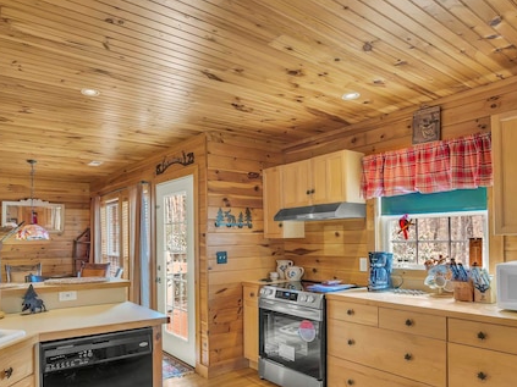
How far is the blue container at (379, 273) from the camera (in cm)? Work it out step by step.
Opposite edges: (380, 251), (380, 290)
Actual size: about 33.2 cm
Apparent size = 290 - 251 = 39 px
Focal length: about 380 px
Depth = focal length * actual size / apparent size = 380 * 33.2 / 39 = 323.5 cm
